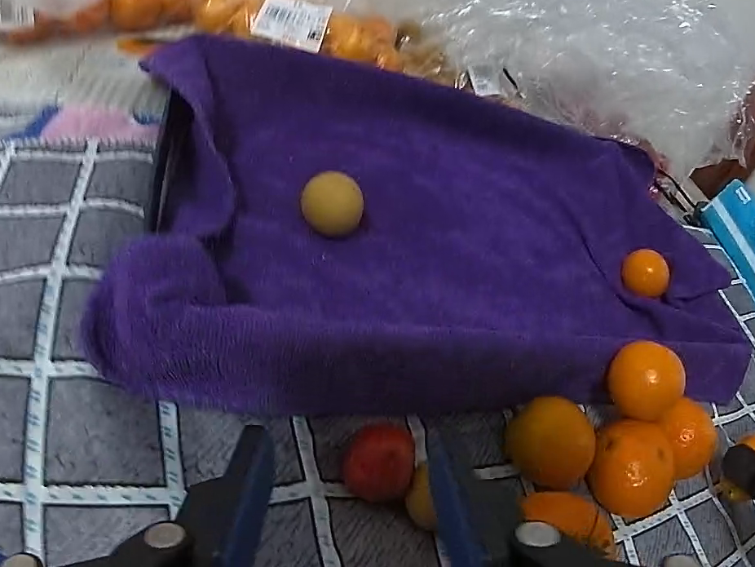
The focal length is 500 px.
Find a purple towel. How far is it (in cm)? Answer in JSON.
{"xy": [441, 269], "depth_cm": 22.7}
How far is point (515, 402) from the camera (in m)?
0.180
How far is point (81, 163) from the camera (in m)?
0.198
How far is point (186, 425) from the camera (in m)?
0.144
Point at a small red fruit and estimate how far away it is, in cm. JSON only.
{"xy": [378, 463], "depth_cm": 14.0}
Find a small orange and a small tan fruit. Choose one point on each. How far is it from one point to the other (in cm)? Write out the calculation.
Small orange: at (646, 272), depth: about 25.8 cm
Small tan fruit: at (333, 203), depth: about 20.1 cm
Difference across the image: about 18.2 cm
Depth difference = 25.8 - 20.1 = 5.7 cm
Straight-line distance = sqrt(difference across the image^2 + depth difference^2) = sqrt(18.2^2 + 5.7^2) = 19.1 cm
